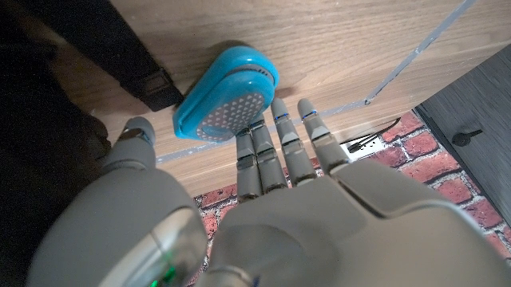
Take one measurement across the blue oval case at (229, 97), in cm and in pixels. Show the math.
True size: about 8.2 cm
Opposite edges: (196, 140), (264, 55)
Apparent size = sqrt((264 - 196)^2 + (140 - 55)^2) = 109 px
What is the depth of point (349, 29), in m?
0.139
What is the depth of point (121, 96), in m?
0.124
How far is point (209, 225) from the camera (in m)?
0.441
